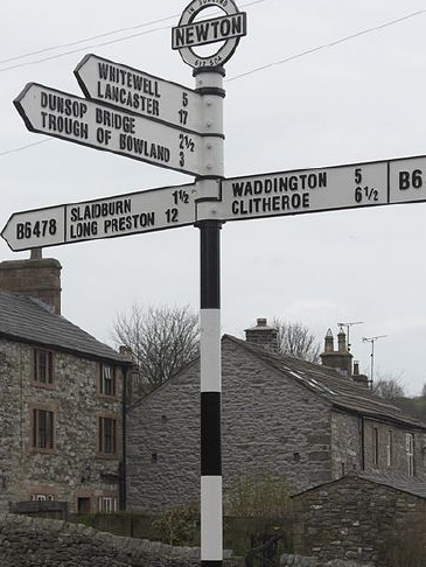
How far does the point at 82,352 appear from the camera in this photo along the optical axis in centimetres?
3640

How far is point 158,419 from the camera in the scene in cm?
3812

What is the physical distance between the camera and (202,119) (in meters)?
8.21

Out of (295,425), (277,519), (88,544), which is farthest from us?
(295,425)

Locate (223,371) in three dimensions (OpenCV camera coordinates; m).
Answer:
(0.32, 2.66, 37.00)

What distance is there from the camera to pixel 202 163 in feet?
26.7

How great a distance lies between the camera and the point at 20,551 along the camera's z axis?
2298 cm

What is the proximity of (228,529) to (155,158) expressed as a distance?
68.4 ft

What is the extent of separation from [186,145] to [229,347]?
95.4 feet

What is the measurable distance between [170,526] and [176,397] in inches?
391

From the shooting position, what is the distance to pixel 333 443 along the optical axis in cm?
3514

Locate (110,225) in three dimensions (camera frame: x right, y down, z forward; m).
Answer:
(-0.69, -0.39, 8.29)

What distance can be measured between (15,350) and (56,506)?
6.96 metres

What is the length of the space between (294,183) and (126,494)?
31.2 m

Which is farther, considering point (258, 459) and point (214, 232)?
point (258, 459)

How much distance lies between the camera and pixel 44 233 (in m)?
8.39

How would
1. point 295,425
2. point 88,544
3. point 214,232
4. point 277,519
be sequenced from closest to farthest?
1. point 214,232
2. point 88,544
3. point 277,519
4. point 295,425

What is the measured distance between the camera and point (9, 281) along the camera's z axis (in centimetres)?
4010

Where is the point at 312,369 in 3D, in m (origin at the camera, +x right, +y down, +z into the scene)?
(3.32, 2.87, 41.01)

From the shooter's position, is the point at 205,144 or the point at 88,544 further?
the point at 88,544

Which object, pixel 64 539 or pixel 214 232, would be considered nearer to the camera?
pixel 214 232

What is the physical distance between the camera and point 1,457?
32.1 m

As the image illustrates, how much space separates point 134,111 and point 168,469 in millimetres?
30712
